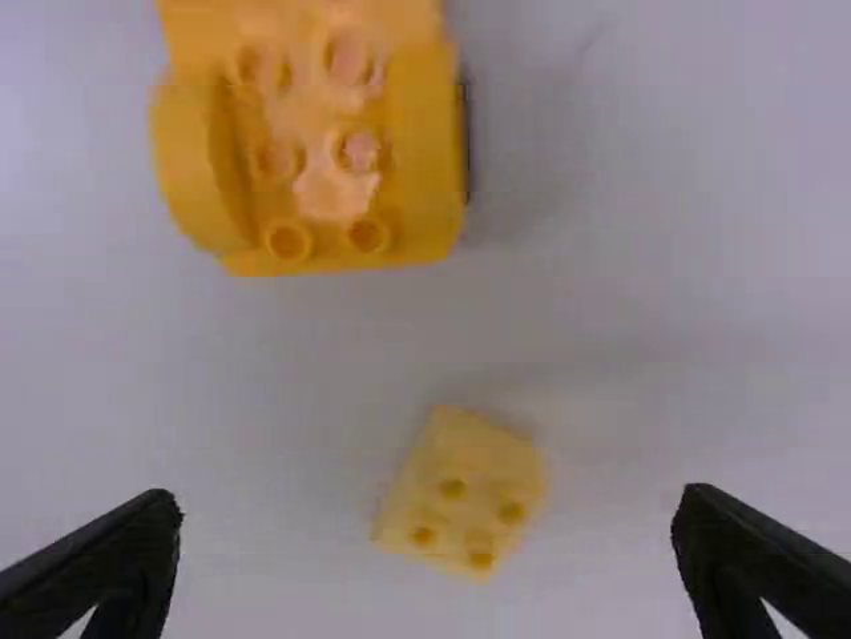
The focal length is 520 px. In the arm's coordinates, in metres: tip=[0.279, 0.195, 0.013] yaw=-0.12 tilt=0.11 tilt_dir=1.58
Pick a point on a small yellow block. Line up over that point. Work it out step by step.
Small yellow block: at (462, 497)
Going straight down, the gripper lands at: (433, 396)
Error right in the picture ~ 0.007 m
Error up in the picture ~ -0.020 m
Picture right, in the arm's axes = (cos(yaw), sin(yaw)) = (cos(-0.12), sin(-0.12)) = (0.993, -0.120)
Picture up, in the arm's axes = (-sin(yaw), cos(yaw)) = (0.120, 0.993)
Move = error right * picture right + error up * picture up = 0.007 * (0.993, -0.120) + (-0.020) * (0.120, 0.993) = (0.005, -0.021) m
Target = tip + move = (0.279, 0.195) + (0.005, -0.021) = (0.284, 0.174) m
Distance to move = sqrt(0.005**2 + (-0.021)**2) = 0.022 m
Lined up before moving (within 0.02 m)? 0.022 >= 0.02, so no
